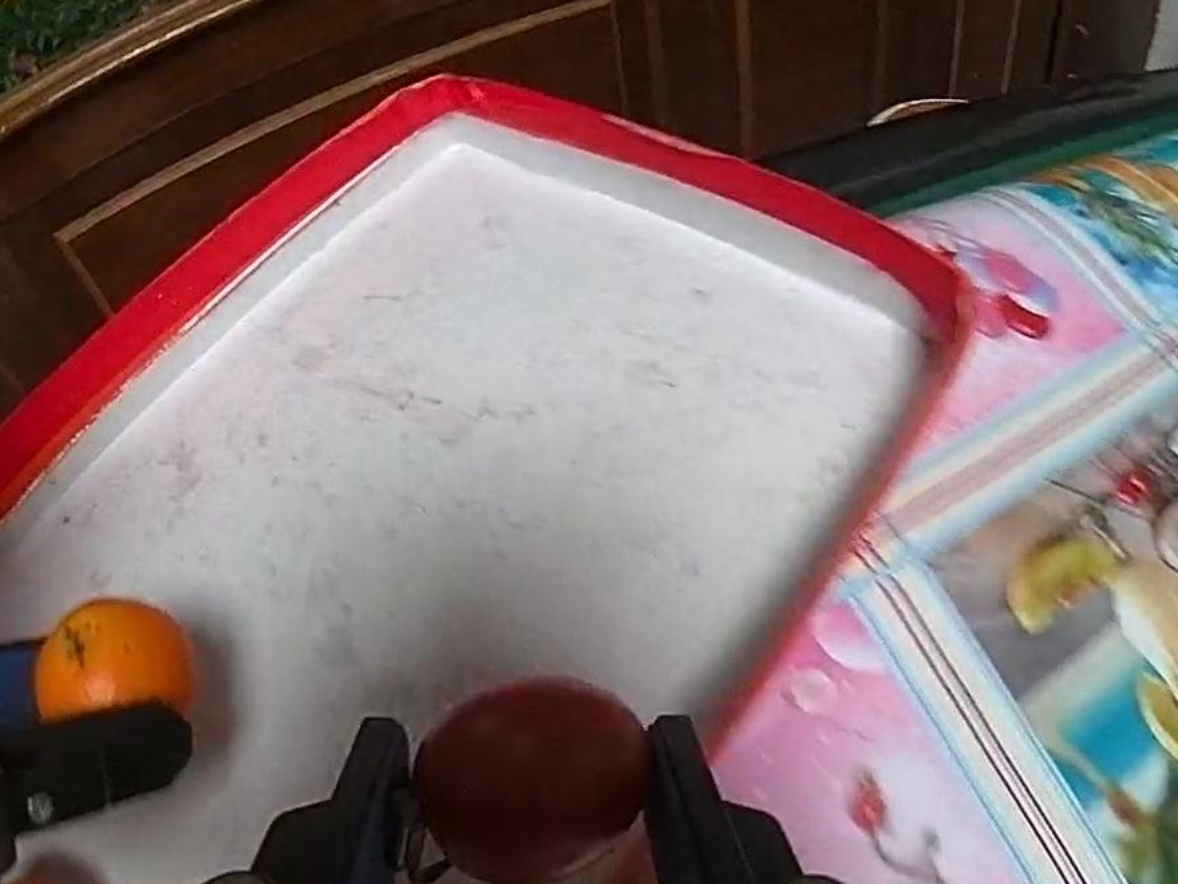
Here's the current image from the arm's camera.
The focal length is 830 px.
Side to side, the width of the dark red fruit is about 3.4 centimeters.
